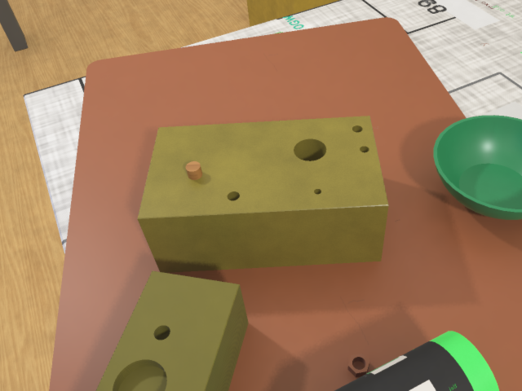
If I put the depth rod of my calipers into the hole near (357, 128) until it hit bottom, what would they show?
6 mm
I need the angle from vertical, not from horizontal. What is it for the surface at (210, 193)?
90°
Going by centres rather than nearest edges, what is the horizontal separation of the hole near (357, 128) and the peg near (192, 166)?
133 mm
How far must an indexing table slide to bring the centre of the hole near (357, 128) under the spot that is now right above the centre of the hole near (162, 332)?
212 mm
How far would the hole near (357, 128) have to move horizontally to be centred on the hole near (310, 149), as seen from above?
45 mm
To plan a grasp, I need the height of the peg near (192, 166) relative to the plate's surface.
9 mm
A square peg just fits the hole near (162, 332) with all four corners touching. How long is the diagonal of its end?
10 mm
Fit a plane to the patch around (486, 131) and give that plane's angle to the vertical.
27°
